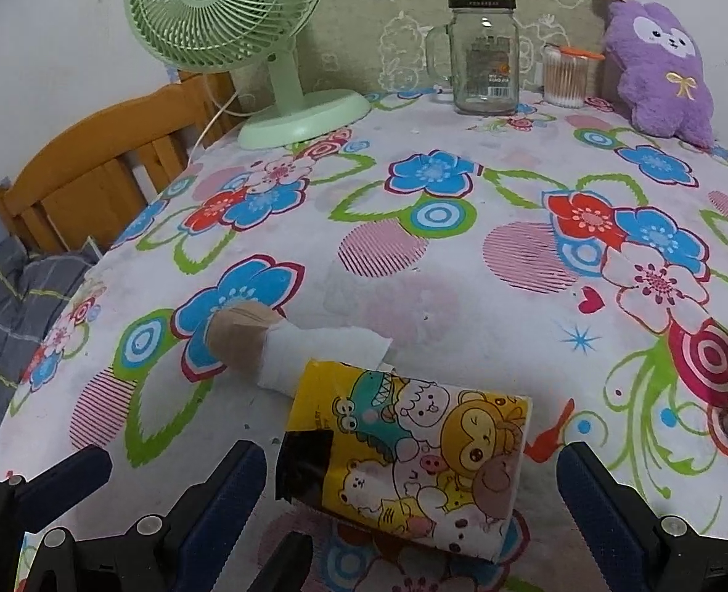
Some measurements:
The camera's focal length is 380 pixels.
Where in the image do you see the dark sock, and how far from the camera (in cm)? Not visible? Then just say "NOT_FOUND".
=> NOT_FOUND
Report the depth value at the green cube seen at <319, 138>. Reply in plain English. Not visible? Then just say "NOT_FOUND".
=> NOT_FOUND
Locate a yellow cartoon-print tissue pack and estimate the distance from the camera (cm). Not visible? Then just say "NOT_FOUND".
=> <413, 461>, 10.0 cm
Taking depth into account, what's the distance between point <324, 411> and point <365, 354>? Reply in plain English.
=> A straight line from point <324, 411> to point <365, 354> would be 4.7 cm long.
